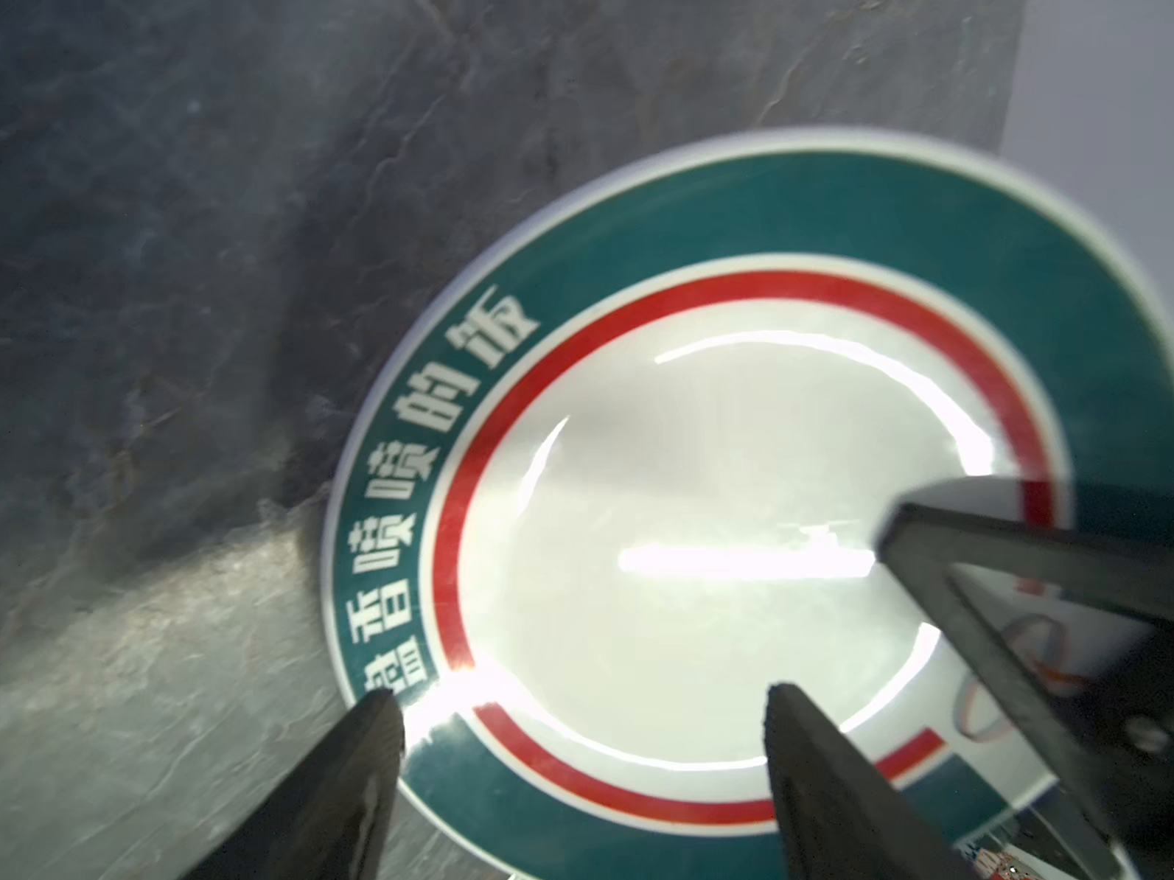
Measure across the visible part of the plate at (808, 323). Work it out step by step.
True size ~ 17.9 cm
Edge pixels: (329, 506), (1118, 506)
Size in pixels = 1118 - 329 = 789 px
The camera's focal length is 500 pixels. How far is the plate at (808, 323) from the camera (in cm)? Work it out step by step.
Depth = focal length * true size / size in pixels = 500 * 17.9 / 789 = 11.3 cm
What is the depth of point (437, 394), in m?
0.101
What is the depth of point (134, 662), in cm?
10.8
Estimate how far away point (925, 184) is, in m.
0.087
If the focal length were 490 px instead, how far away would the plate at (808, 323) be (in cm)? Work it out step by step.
Depth = focal length * true size / size in pixels = 490 * 17.9 / 789 = 11.1 cm
